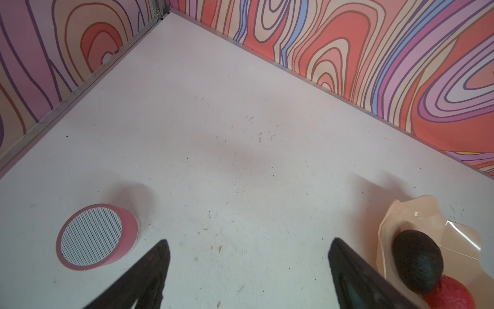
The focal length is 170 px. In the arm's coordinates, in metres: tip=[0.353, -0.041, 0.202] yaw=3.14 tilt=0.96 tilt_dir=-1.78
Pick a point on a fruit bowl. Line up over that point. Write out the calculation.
Fruit bowl: pixel (415, 214)
Spot straight below the gripper: (211, 247)
Gap right in the picture ~ 0.376 m
Gap up in the picture ~ 0.050 m
Picture right, in the arm's axes = (cos(yaw), sin(yaw)) = (cos(3.14), sin(3.14)) = (-1.000, 0.002)
Picture up, in the arm's axes = (-sin(yaw), cos(yaw)) = (-0.002, -1.000)
Move = gap right * picture right + gap up * picture up = 0.376 * (-1.000, 0.002) + 0.050 * (-0.002, -1.000) = (-0.376, -0.049) m
Target = tip + move = (0.353, -0.041) + (-0.376, -0.049) = (-0.023, -0.090) m
Length of the move = sqrt((-0.376)**2 + (-0.049)**2) = 0.379 m
Lined up before moving (within 0.02 m)? 0.379 >= 0.02, so no
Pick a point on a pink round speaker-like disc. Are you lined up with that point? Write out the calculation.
Pink round speaker-like disc: pixel (98, 234)
Spot straight below the gripper: (211, 247)
Gap right in the picture ~ -0.126 m
Gap up in the picture ~ 0.014 m
Picture right, in the arm's axes = (cos(yaw), sin(yaw)) = (cos(3.14), sin(3.14)) = (-1.000, 0.002)
Picture up, in the arm's axes = (-sin(yaw), cos(yaw)) = (-0.002, -1.000)
Move = gap right * picture right + gap up * picture up = -0.126 * (-1.000, 0.002) + 0.014 * (-0.002, -1.000) = (0.126, -0.014) m
Target = tip + move = (0.353, -0.041) + (0.126, -0.014) = (0.479, -0.055) m
Length of the move = sqrt(0.126**2 + (-0.014)**2) = 0.127 m
Lined up (within 0.02 m)? 0.127 >= 0.02, so no
